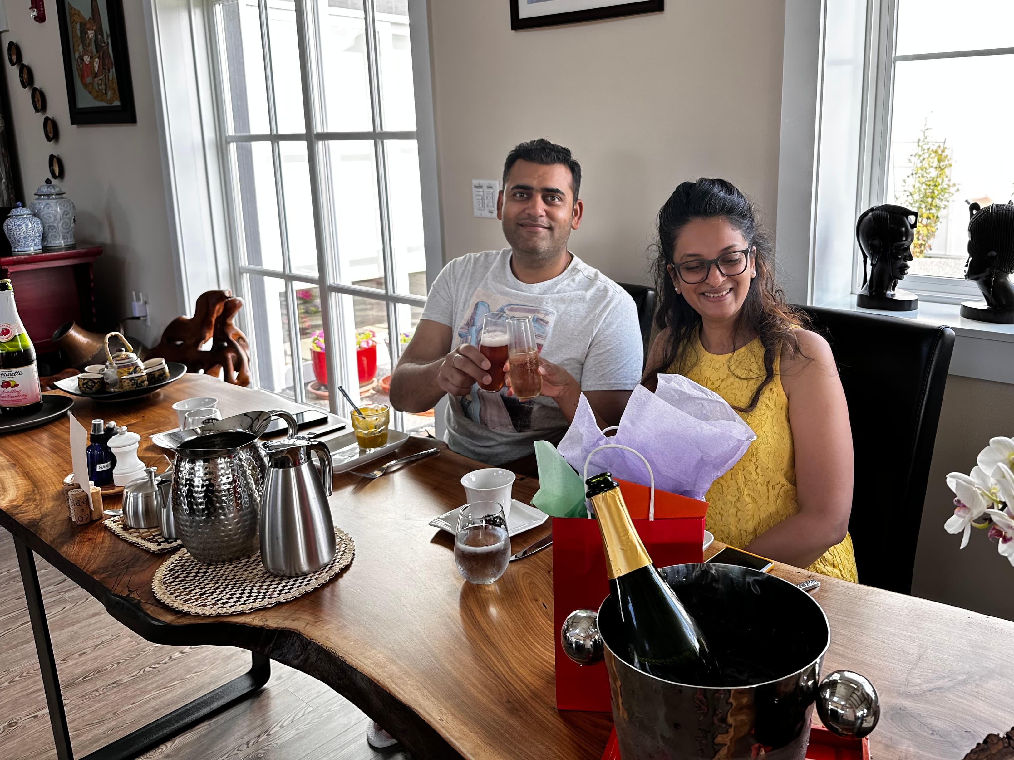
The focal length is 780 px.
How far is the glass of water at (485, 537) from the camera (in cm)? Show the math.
Edges: (483, 500), (483, 584)
Real span ≈ 11.3 cm
Span in pixels = 584 - 500 = 84 px
Distance = focal length * real span / span in pixels = 780 * 11.3 / 84 = 104.9 cm
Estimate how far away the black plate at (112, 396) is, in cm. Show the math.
Edges: (56, 387), (186, 369)
Real span ≈ 33.4 cm
Span in pixels = sqrt((186 - 56)^2 + (387 - 369)^2) = 131 px
Distance = focal length * real span / span in pixels = 780 * 33.4 / 131 = 198.9 cm
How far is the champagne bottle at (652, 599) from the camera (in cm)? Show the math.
Edges: (587, 480), (705, 685)
Real span ≈ 20.8 cm
Span in pixels = sqrt((705 - 587)^2 + (685 - 480)^2) = 237 px
Distance = focal length * real span / span in pixels = 780 * 20.8 / 237 = 68.5 cm
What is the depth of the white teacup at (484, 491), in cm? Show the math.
Edges: (460, 481), (514, 481)
Real span ≈ 8.6 cm
Span in pixels = 514 - 460 = 54 px
Distance = focal length * real span / span in pixels = 780 * 8.6 / 54 = 124.2 cm
